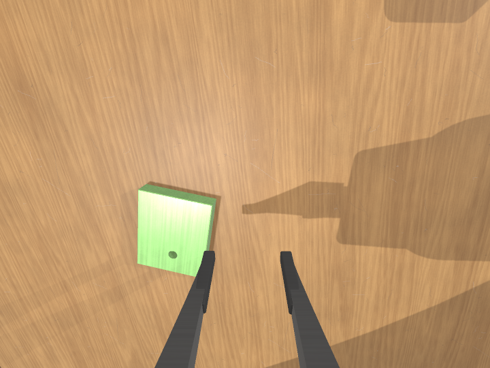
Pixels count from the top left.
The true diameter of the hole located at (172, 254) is 0.7 centimetres.
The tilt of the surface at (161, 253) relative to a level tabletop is 0°.
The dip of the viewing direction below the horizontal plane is 69°.
